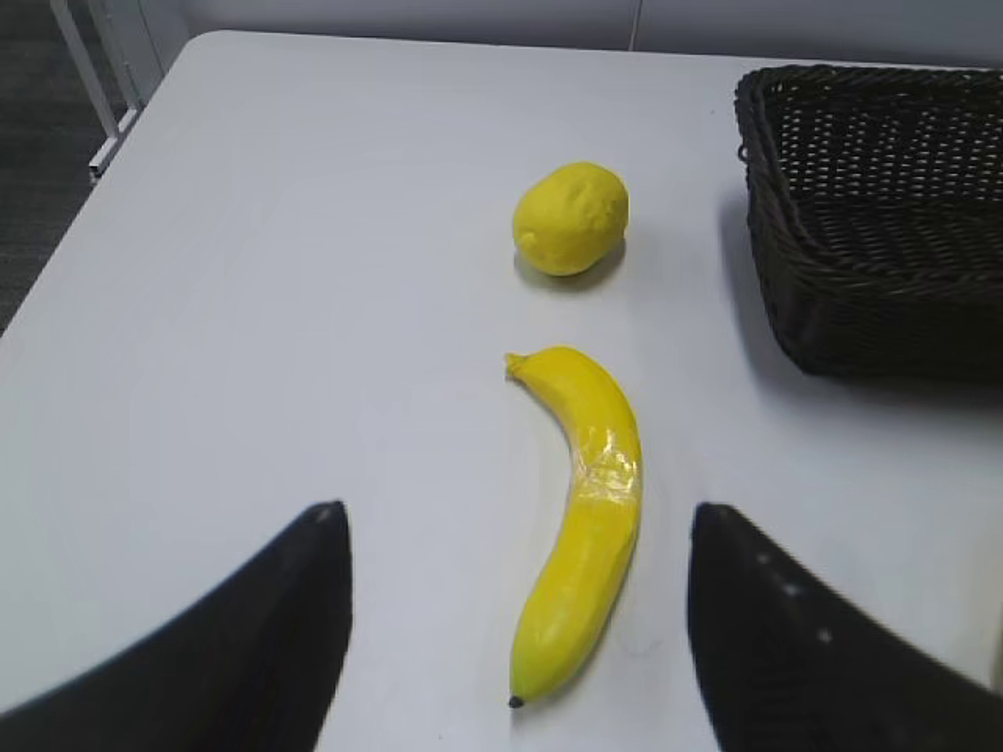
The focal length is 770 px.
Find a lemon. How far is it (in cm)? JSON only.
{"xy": [569, 220], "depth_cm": 43.9}
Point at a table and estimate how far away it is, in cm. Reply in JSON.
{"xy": [314, 284], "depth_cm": 47.4}
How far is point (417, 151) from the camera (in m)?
0.567
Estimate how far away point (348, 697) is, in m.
0.316
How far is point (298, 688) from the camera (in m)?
0.096
